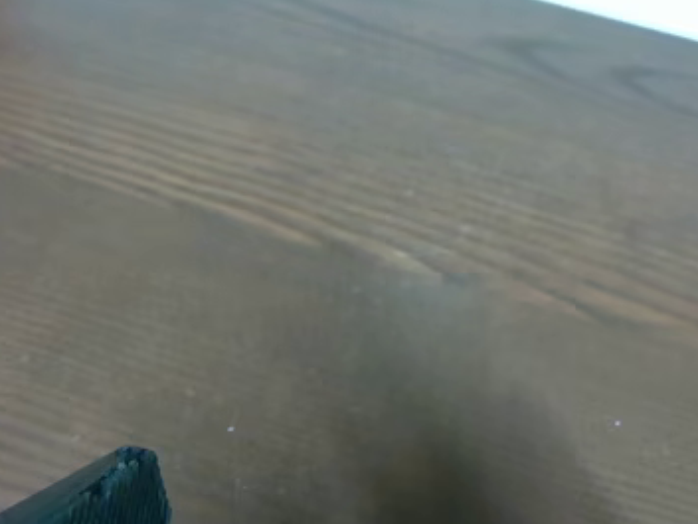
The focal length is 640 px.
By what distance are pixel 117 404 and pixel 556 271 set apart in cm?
21.0

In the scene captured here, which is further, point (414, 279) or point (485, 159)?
point (485, 159)

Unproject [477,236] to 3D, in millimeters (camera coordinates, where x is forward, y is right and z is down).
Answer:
(337, 69, -14)

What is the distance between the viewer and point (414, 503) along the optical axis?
0.785 ft

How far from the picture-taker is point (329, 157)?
1.227 ft

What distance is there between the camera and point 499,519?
0.773 feet

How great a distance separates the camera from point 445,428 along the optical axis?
0.26 m

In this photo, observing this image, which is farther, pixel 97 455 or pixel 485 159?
pixel 485 159

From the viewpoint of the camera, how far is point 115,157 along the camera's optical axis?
1.188 feet

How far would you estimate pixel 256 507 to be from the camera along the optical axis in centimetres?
23.8

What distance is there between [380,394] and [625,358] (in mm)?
118

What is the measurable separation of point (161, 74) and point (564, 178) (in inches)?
10.10

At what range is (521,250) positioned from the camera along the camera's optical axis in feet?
1.09

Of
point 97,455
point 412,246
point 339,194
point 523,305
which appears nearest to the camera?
point 97,455

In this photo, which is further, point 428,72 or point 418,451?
point 428,72

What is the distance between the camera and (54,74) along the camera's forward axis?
410mm

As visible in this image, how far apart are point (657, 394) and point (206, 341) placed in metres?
0.20

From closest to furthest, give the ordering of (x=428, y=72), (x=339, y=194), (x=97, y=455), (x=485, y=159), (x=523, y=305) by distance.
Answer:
1. (x=97, y=455)
2. (x=523, y=305)
3. (x=339, y=194)
4. (x=485, y=159)
5. (x=428, y=72)

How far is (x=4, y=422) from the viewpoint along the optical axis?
258 mm

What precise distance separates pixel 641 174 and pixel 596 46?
0.531 feet

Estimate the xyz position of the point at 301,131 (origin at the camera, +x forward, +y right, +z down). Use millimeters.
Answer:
(388, -26, -77)

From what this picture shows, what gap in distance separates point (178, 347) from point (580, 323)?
183mm

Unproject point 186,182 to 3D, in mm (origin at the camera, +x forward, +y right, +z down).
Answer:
(351, -82, -41)
